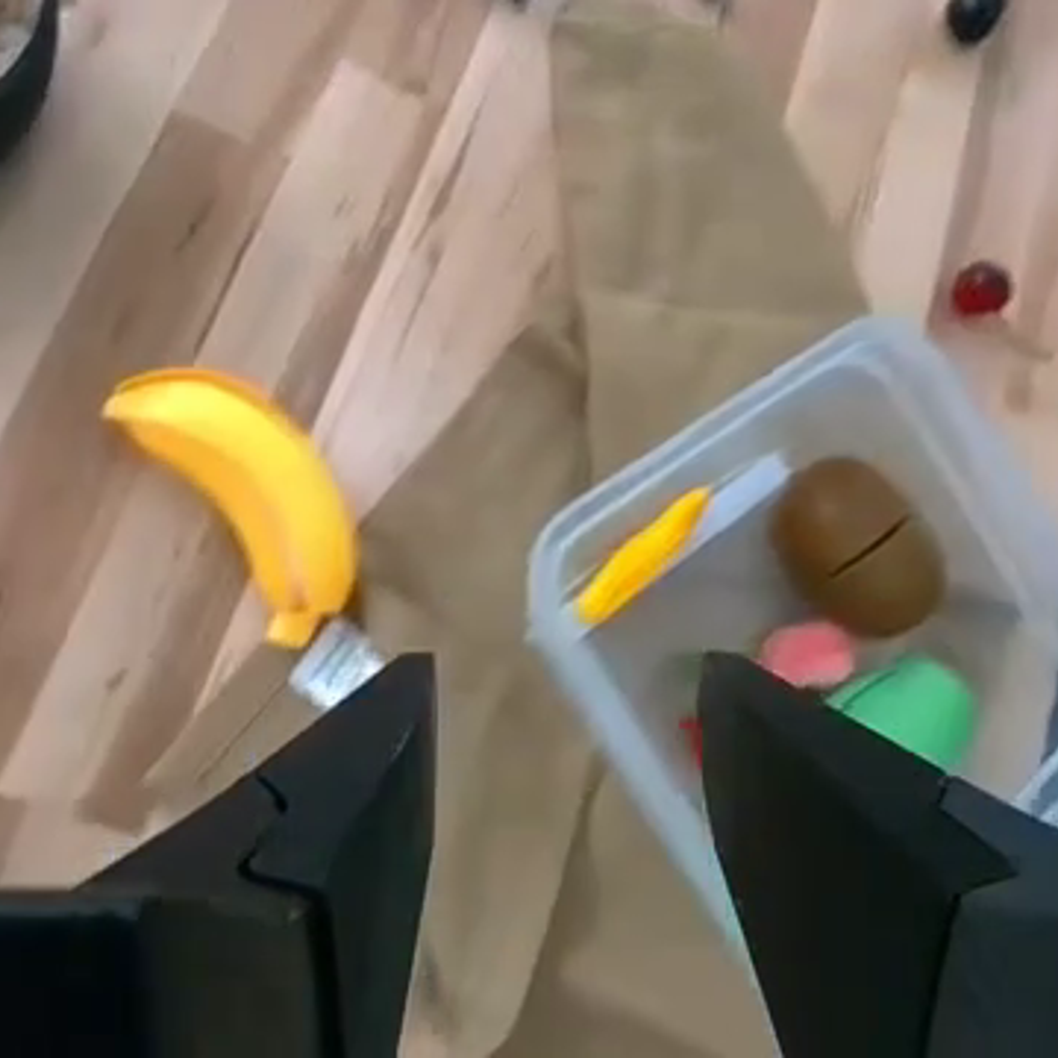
Q: Looking at this image, is the dull brown kiwi at <862, 542> narrow enough for a gripper whose fingers open to 3 centimetres? Return JSON.
A: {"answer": false}
Q: To sit in the horizontal centre of the image, should the red strawberry at <809, 653> move right or left? Return JSON.
A: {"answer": "left"}
